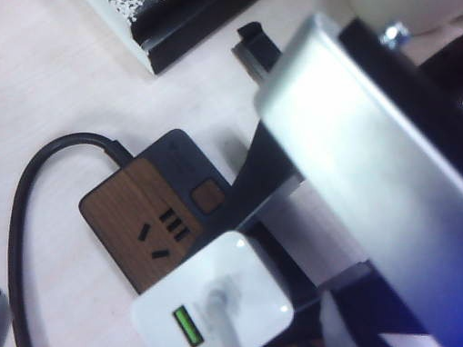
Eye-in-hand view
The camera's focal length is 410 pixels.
Straight-line range from the fingertips to the charger located at <215, 298>: 5.0 cm.
